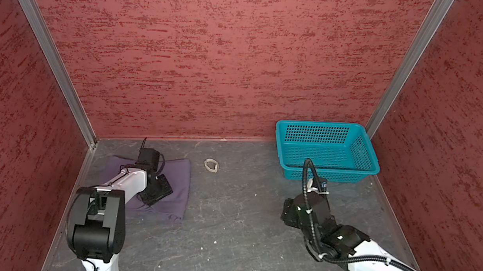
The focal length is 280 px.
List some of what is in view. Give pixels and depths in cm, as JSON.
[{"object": "beige rubber band", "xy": [215, 170], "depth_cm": 111.7}]
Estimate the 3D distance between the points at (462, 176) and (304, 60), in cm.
57.4
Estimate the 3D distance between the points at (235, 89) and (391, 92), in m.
0.579
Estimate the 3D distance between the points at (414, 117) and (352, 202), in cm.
35.8
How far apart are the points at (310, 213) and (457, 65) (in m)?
0.640
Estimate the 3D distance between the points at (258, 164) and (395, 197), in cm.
52.4
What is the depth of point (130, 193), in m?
0.668
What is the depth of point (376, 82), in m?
1.054
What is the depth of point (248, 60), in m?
0.973
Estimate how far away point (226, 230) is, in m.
0.967
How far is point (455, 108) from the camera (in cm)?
80.4
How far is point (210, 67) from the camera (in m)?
0.995
